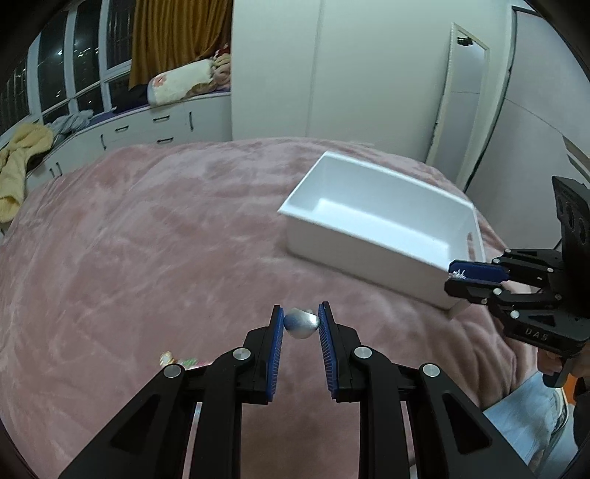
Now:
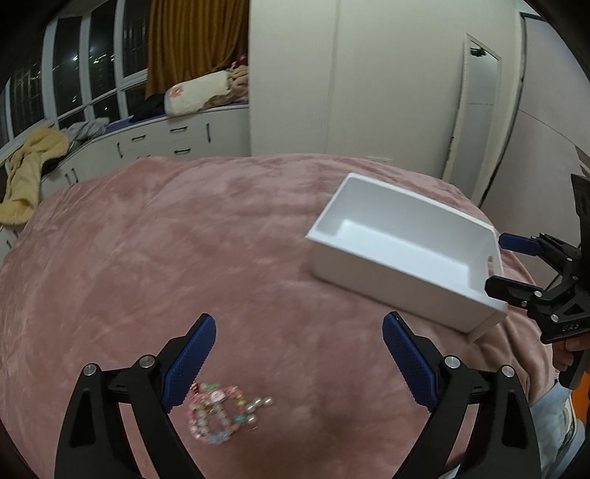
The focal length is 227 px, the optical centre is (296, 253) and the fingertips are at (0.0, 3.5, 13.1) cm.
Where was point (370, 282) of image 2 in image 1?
[345, 256]
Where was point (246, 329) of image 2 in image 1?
[222, 304]
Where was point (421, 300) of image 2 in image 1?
[398, 274]
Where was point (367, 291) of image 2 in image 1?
[342, 266]
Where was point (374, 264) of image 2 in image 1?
[348, 236]
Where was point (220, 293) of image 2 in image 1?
[197, 271]
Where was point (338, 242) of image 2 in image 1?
[311, 216]
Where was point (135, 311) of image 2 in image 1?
[116, 292]
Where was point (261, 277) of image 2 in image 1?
[238, 254]
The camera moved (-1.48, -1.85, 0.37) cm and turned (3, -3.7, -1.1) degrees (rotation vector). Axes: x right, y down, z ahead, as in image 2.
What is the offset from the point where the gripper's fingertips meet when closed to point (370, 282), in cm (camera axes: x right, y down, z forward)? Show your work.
In image 1: (345, 256)
Lens distortion: too large to triangulate
Estimated depth ≈ 28.9 cm
Right of the camera ≈ 9.8 cm
Down from the camera ≈ 3.9 cm
From the fingertips = (right, down, depth) - fingertips = (9.8, 3.9, 28.9) - (0.0, 3.5, 13.1) = (9.8, 0.4, 15.8) cm
Between the fingers? no
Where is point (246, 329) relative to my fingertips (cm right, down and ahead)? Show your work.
In image 1: (222, 304)
Lens distortion: too large to triangulate
Estimated depth ≈ 27.3 cm
Right of the camera ≈ -6.4 cm
Down from the camera ≈ 9.7 cm
From the fingertips = (right, down, depth) - fingertips = (-6.4, 9.7, 27.3) - (0.0, 3.5, 13.1) = (-6.4, 6.2, 14.2) cm
Between the fingers? no
